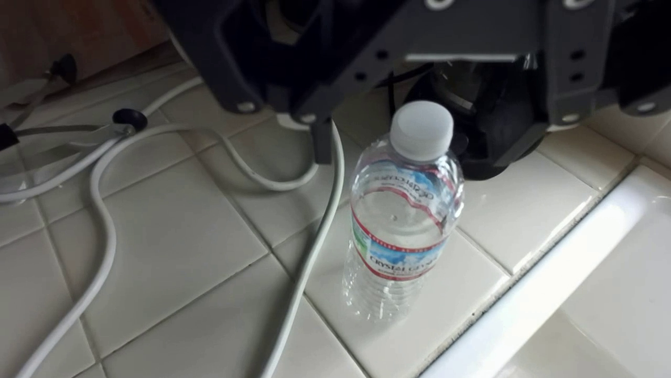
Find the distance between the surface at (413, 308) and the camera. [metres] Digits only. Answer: 0.311
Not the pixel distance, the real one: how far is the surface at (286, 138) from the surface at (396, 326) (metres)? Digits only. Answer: 0.218
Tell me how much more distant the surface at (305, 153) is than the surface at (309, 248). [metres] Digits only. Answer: 0.060
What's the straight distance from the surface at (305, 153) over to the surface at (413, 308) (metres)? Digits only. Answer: 0.184
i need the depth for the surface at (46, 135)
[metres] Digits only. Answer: 0.405
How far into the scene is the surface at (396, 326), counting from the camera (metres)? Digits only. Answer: 0.302
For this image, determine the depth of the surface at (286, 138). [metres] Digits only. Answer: 0.407
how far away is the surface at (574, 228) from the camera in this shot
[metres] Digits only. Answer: 0.364
